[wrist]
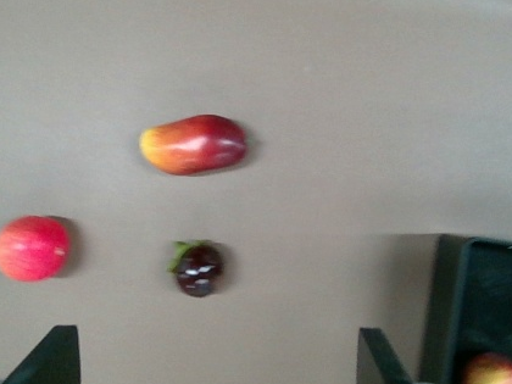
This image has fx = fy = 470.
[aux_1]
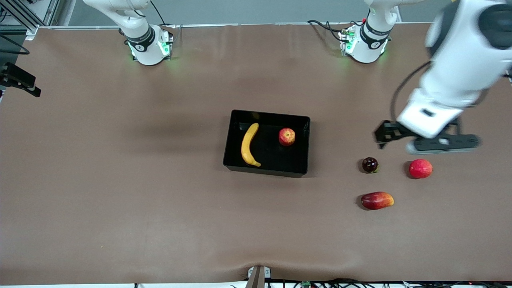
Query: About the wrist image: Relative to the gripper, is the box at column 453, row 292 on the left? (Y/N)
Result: N
